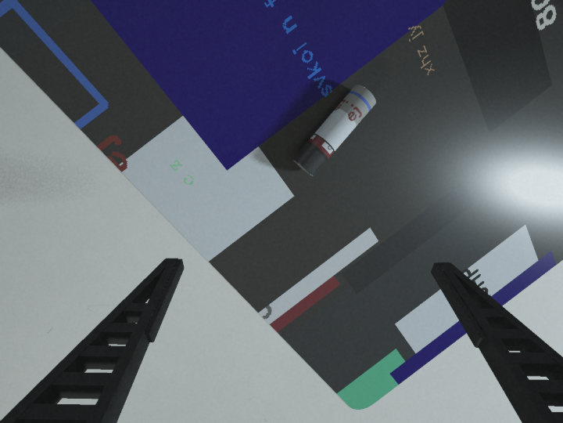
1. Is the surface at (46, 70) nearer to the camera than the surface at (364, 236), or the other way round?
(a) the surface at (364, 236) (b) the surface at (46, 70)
b
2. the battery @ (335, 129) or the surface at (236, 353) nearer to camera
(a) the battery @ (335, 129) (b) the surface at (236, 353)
a
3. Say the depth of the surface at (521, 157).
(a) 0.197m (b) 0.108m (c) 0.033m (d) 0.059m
a
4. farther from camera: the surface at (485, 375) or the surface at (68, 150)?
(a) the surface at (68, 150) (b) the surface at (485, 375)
b
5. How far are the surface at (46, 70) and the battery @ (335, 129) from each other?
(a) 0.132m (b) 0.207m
a
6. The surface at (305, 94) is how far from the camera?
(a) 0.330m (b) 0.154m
b
